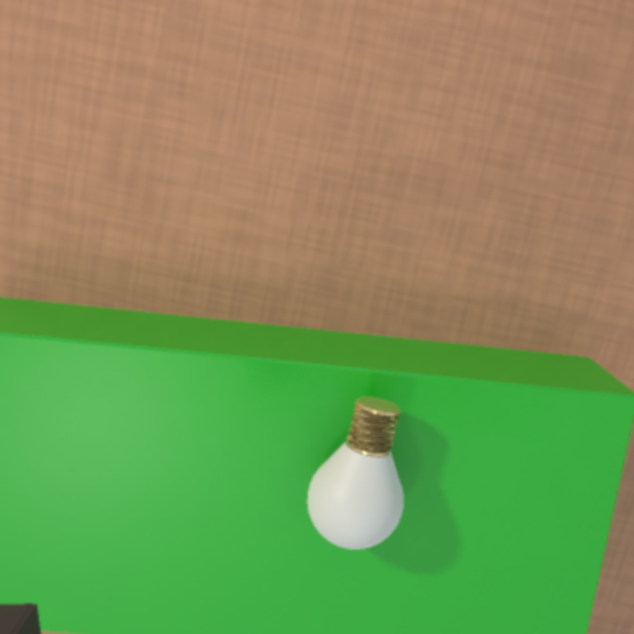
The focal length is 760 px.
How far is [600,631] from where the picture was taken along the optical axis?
0.27 m

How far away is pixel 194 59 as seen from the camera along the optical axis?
0.23 meters

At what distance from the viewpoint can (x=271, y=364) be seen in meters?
0.20

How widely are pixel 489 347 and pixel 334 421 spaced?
66 mm

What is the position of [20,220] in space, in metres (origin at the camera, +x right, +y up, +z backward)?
(-0.092, 0.029, -0.241)

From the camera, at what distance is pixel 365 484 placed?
0.19 metres

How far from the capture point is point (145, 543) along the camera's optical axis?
0.21 meters

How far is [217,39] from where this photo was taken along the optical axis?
229 millimetres

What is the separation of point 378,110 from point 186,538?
0.14 meters

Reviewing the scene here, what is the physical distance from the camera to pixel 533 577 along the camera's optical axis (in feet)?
0.70

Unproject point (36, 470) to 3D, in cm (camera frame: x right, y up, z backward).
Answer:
(-7.7, -4.2, -21.0)

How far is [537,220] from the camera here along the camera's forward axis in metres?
0.24

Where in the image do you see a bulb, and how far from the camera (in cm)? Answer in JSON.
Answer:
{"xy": [361, 481], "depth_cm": 18.6}

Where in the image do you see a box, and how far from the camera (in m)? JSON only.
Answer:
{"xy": [215, 468], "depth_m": 0.209}

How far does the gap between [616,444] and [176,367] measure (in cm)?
12.2
